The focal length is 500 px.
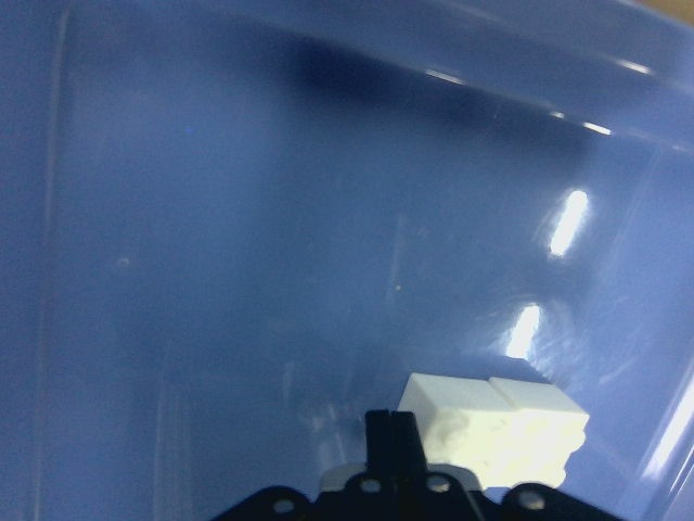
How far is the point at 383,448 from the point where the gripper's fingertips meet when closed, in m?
0.029

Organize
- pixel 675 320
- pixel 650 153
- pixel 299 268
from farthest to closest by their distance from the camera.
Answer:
pixel 675 320
pixel 650 153
pixel 299 268

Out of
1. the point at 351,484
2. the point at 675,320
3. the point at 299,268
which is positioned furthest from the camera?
the point at 675,320

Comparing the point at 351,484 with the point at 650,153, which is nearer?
the point at 351,484

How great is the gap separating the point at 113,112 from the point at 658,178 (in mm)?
170

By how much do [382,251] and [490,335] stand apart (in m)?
0.055

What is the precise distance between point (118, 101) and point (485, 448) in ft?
0.472

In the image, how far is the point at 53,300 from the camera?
123 millimetres

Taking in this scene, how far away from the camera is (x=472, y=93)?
0.138 metres

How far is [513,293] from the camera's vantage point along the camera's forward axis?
0.560 ft

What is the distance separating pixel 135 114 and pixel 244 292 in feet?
0.172

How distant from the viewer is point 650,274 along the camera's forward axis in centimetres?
18.9

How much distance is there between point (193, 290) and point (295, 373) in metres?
0.042

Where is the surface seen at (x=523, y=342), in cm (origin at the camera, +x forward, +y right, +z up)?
(18.1, 6.2, -2.9)

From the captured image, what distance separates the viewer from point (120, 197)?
0.120 metres

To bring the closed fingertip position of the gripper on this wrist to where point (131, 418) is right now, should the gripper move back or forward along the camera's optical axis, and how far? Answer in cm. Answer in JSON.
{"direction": "back", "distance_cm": 1.8}

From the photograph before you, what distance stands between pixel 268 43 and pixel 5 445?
123mm

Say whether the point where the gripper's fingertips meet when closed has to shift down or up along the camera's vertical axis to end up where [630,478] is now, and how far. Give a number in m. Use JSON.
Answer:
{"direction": "down", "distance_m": 0.044}

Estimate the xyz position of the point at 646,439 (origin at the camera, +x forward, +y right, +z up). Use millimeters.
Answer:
(229, 136, -81)

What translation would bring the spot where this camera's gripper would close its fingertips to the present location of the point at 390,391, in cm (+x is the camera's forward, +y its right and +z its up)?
(0.9, 0.1, 1.4)

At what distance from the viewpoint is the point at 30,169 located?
0.111 meters

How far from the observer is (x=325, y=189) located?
0.136 meters

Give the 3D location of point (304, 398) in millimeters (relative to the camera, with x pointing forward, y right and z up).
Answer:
(159, -14, -43)

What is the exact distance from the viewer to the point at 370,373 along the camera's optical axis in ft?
0.537

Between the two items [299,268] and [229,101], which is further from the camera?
[299,268]

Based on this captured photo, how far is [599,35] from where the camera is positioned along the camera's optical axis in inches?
5.18

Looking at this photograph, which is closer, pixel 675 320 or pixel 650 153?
pixel 650 153
